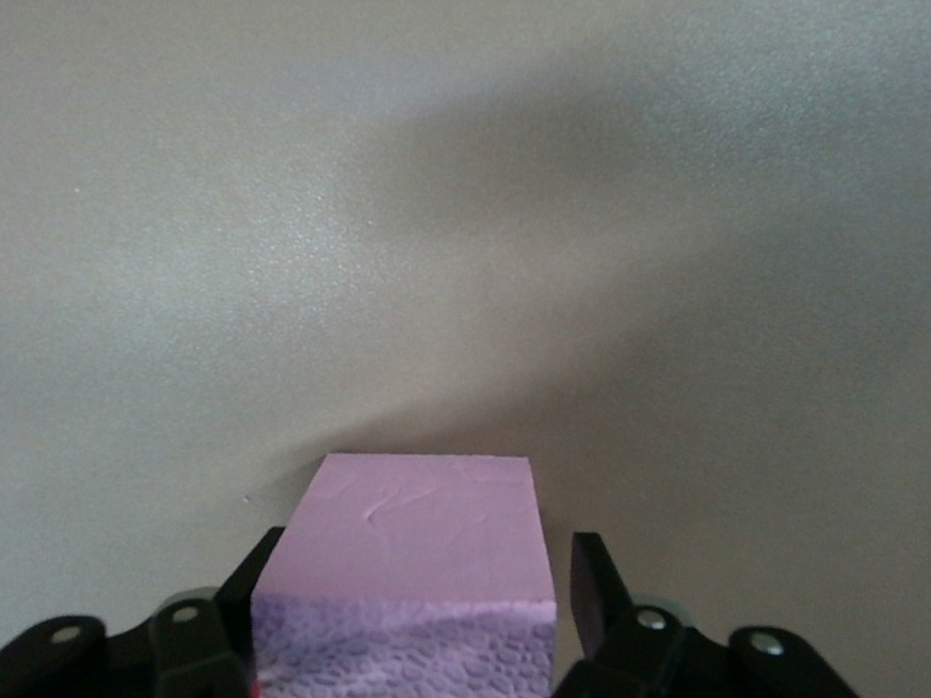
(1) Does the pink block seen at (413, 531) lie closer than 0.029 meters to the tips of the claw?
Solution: no
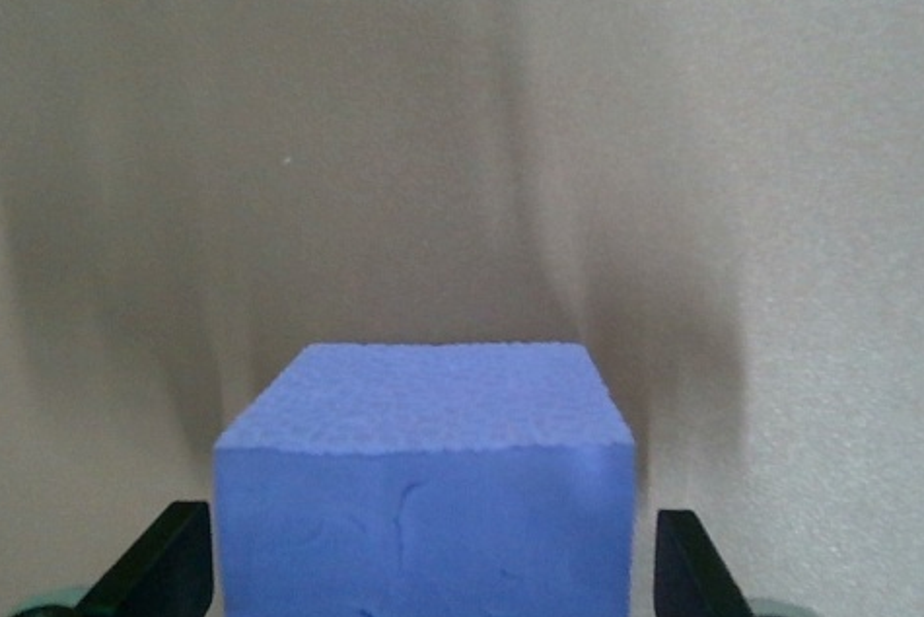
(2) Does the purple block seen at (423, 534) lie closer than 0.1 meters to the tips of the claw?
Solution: yes
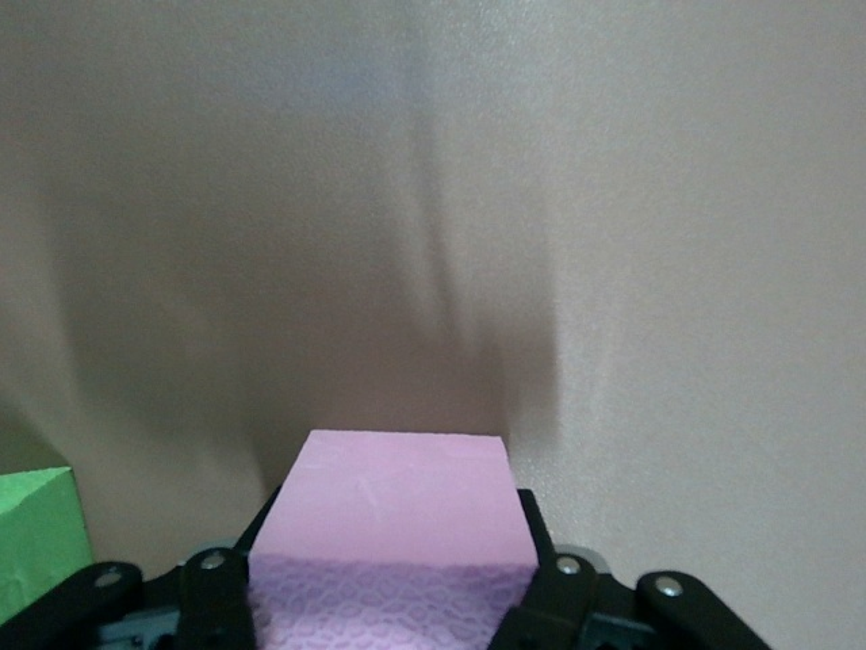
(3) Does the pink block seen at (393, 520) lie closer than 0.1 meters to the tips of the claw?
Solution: yes
